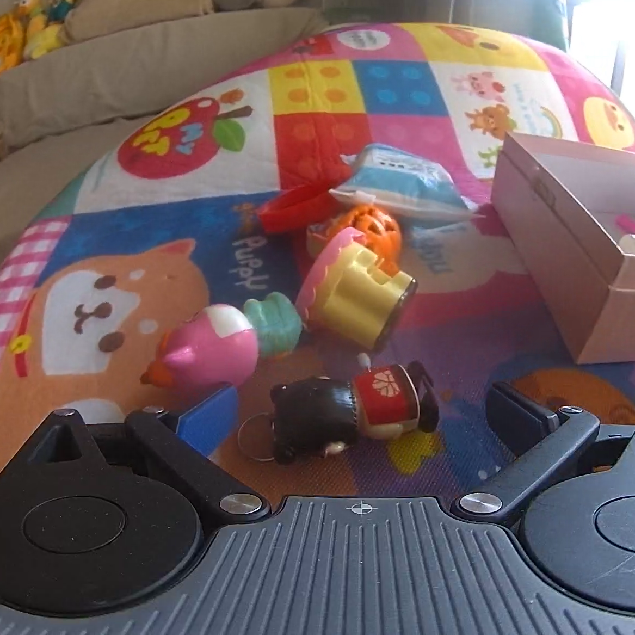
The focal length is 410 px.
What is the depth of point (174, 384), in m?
0.152
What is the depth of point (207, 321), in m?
0.153
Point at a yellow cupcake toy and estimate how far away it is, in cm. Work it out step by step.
Location: (359, 293)
Opposite edges: (313, 266), (398, 316)
Size in the image = √((398 - 313)² + (316 - 266)²) = 99 px
True size ≈ 4.4 cm
Depth = focal length × true size / size in the image = 410 × 4.4 / 99 = 18.2 cm
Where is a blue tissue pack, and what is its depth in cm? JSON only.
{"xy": [402, 184], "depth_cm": 25.6}
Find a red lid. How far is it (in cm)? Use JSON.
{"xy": [299, 205], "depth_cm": 27.2}
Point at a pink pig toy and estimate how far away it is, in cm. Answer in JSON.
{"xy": [212, 347], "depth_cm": 15.1}
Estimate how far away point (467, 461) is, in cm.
15.2
